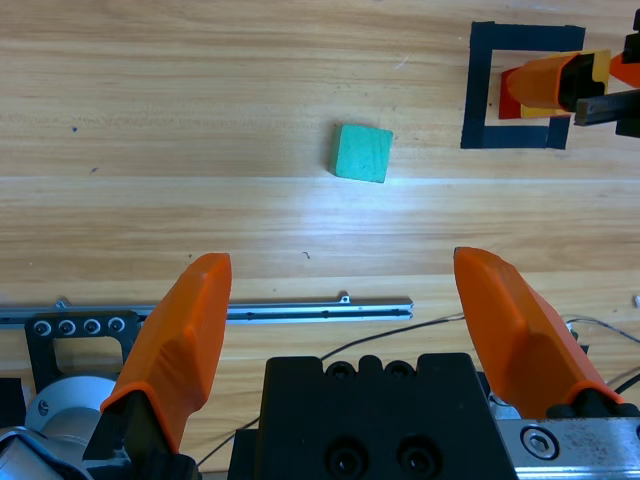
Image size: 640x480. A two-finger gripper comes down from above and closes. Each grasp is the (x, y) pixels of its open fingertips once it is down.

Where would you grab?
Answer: [[319, 149], [391, 156]]

